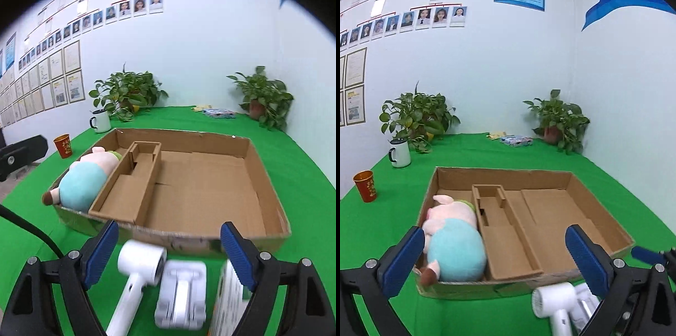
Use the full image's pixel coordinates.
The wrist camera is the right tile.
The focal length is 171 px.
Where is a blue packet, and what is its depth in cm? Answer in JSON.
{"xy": [516, 140], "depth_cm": 104.3}
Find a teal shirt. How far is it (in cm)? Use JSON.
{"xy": [452, 234], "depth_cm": 24.7}
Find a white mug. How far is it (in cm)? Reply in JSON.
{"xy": [399, 157], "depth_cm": 65.1}
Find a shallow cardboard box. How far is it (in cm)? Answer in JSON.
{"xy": [599, 206], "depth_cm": 39.6}
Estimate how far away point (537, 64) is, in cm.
104.8
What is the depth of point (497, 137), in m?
1.144
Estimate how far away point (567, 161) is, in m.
0.881
